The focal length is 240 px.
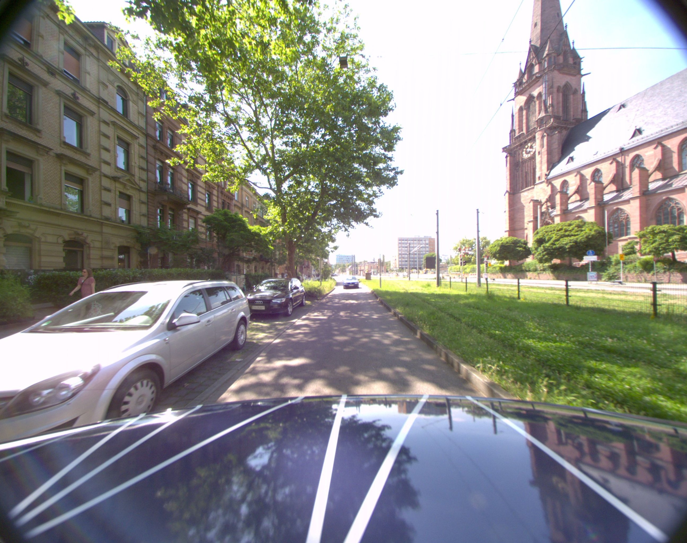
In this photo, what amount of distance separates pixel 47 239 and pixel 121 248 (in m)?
4.48

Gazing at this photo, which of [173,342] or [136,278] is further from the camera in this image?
[136,278]

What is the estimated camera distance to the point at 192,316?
12.3 feet

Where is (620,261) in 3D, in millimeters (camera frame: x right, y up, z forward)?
(30105, 1408, 26331)

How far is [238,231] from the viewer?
19.6 m

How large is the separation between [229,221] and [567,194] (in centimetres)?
5656

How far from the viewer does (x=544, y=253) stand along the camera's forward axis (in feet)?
107

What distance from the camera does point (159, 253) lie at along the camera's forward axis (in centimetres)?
2021

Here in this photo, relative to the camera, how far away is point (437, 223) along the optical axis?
22582 mm

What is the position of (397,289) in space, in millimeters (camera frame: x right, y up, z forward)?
(4701, -1382, 21481)

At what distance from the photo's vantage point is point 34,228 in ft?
39.6

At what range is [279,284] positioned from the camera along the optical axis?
10552 millimetres

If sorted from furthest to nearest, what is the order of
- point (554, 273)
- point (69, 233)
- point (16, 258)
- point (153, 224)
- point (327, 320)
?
point (554, 273) > point (153, 224) > point (69, 233) > point (16, 258) > point (327, 320)

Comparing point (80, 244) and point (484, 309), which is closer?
point (484, 309)

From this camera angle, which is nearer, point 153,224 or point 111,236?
point 111,236

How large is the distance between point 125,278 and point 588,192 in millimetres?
64940

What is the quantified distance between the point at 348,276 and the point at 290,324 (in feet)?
62.6

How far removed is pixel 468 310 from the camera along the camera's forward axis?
9.57 m

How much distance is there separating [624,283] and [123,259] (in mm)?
45321

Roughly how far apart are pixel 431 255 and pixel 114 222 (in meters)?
60.2

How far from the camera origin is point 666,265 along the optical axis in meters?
22.7

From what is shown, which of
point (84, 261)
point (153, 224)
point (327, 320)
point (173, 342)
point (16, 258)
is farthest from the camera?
point (153, 224)

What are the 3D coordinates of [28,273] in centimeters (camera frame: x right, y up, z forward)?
(-1371, 2, 1046)
